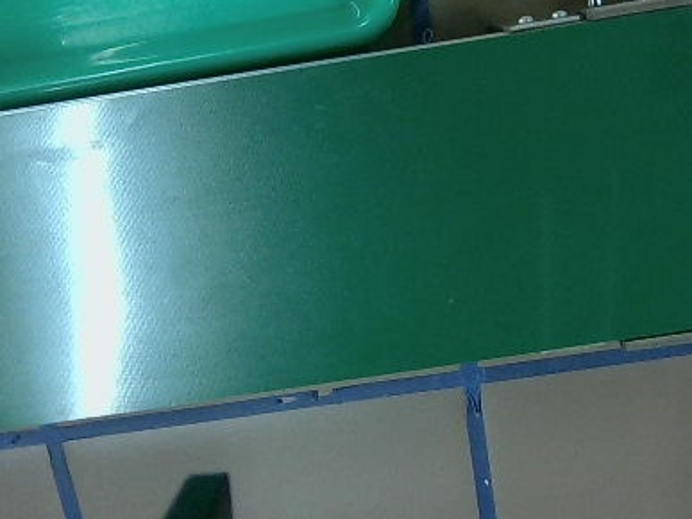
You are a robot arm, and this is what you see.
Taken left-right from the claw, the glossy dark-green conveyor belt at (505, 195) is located 2.7 centimeters right.
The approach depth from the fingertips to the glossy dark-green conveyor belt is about 22.1 centimeters.
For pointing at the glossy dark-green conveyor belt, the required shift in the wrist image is up.
